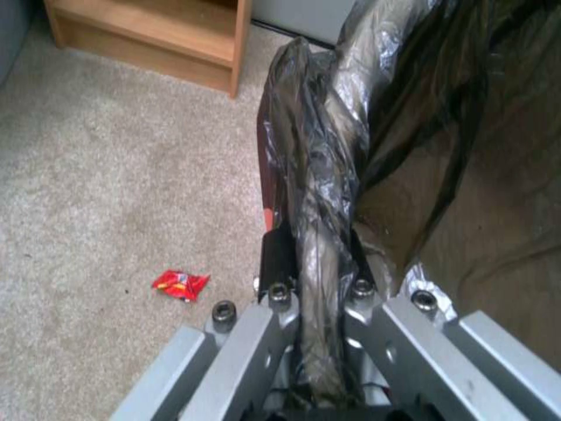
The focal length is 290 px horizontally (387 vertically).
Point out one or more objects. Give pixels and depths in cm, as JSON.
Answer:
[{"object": "small red wrapper", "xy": [180, 284], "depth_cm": 43.3}]

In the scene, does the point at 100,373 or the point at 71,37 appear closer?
the point at 100,373

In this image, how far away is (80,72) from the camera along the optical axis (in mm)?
615

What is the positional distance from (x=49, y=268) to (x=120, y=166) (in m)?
0.172

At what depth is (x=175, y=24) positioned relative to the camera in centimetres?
66.6

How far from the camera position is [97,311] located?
1.303 ft

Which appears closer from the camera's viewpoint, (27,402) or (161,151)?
(27,402)

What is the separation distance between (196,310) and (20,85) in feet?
1.632

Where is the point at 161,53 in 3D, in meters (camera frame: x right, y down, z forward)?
(-0.266, -0.273, 0.649)

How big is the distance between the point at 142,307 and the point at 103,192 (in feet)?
0.604

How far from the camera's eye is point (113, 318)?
15.66 inches

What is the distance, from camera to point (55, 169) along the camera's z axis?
487 millimetres

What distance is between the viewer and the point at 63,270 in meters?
0.413

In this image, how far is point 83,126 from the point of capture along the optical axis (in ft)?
1.798

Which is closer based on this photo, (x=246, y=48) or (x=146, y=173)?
(x=146, y=173)

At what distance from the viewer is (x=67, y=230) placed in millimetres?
442

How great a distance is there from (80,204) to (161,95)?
26.3 centimetres

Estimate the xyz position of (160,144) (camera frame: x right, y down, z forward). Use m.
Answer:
(-0.236, -0.103, 0.571)
